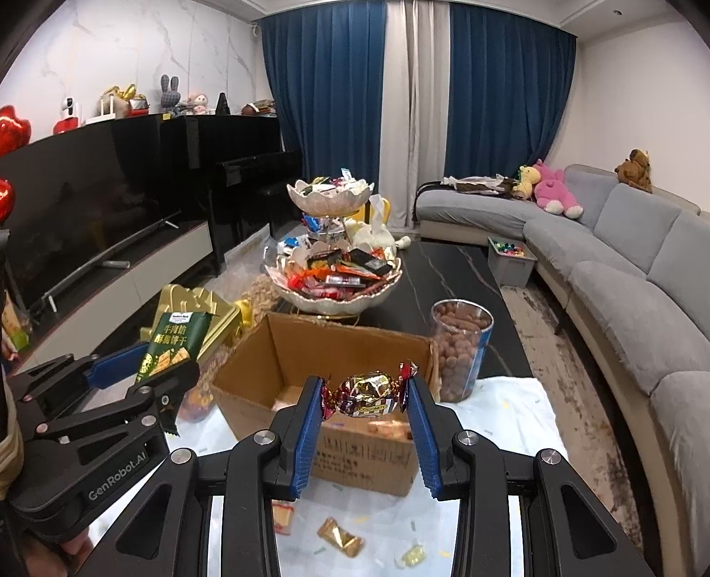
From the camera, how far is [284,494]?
0.186 feet

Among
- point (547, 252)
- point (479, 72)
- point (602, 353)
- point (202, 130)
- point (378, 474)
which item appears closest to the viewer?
point (378, 474)

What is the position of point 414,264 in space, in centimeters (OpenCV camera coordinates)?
(18.9, -7.6, 89.8)

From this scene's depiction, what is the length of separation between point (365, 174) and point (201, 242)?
1.584m

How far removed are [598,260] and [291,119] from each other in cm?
273.2

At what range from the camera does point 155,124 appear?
1.220 meters

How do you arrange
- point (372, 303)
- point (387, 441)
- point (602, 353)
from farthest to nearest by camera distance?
point (602, 353) > point (372, 303) > point (387, 441)

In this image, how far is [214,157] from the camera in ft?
5.729

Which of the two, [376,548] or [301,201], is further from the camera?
[301,201]

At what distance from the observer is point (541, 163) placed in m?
2.043

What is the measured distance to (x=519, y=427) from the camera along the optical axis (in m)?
0.360

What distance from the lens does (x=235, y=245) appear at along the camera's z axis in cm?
208.5

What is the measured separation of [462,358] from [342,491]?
9.85 inches

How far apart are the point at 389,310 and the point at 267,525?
63.8 centimetres

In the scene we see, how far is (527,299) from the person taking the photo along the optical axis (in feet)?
4.839

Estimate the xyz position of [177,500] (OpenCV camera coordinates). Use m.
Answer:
(-0.041, 0.047, 0.042)

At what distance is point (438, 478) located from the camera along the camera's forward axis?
59 millimetres

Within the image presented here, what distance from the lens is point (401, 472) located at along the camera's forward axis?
0.807ft

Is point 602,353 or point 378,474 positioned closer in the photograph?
point 378,474

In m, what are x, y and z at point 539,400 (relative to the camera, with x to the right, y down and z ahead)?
(0.321, 0.191, 0.398)

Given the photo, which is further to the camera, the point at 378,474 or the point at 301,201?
the point at 301,201

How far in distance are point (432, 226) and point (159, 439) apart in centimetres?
195.0

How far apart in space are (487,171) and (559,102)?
1.139 m
